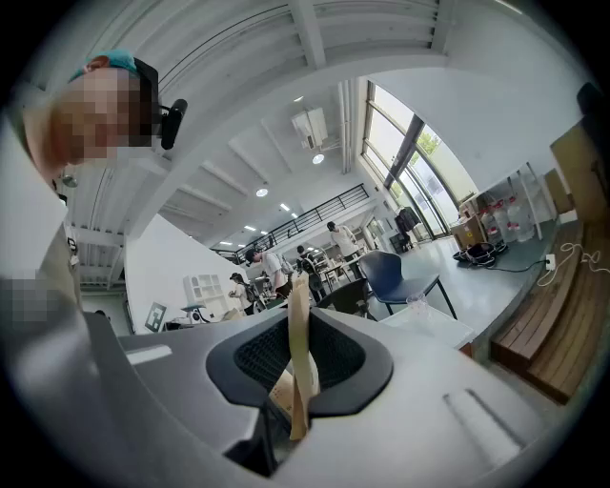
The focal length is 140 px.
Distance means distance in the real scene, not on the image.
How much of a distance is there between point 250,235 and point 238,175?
3589mm

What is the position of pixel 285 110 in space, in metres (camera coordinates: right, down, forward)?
(-0.692, -4.376, 3.918)

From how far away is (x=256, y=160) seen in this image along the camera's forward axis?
566.7 cm

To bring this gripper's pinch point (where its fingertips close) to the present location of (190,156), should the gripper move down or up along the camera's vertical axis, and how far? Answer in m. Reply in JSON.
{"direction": "up", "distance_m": 0.940}

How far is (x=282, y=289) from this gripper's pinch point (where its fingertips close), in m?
2.188

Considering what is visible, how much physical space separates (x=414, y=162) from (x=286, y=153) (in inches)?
195.33

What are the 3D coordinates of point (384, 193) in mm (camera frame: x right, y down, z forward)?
(3077, -1797, 5110)

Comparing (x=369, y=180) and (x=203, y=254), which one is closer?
(x=203, y=254)

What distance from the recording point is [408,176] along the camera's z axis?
359.3 cm

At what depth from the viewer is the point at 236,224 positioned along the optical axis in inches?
308.09

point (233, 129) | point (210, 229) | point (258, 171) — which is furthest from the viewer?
point (210, 229)

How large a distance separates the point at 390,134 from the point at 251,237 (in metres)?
8.208

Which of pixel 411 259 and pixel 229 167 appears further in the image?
pixel 229 167

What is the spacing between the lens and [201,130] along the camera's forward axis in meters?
1.060

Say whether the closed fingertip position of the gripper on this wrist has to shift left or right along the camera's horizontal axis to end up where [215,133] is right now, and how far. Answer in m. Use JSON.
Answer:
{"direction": "left", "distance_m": 0.892}

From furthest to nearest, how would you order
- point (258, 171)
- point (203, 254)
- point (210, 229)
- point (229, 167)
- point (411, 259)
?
1. point (210, 229)
2. point (258, 171)
3. point (229, 167)
4. point (203, 254)
5. point (411, 259)

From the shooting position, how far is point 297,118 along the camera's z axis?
12.266ft

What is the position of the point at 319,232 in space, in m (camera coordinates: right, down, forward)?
(0.652, -0.322, 6.724)

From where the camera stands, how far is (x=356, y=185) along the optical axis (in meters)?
6.665

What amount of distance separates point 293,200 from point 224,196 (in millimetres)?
3608

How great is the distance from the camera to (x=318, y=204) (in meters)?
7.027

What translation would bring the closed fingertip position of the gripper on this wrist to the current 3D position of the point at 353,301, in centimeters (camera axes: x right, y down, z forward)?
(38.8, 45.4, 97.5)

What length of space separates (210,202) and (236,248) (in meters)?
3.326

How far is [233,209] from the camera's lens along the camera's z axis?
7774 millimetres

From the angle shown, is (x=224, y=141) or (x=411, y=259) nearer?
(x=224, y=141)

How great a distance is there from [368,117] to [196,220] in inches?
364.90

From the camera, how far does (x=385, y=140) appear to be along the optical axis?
3664 mm
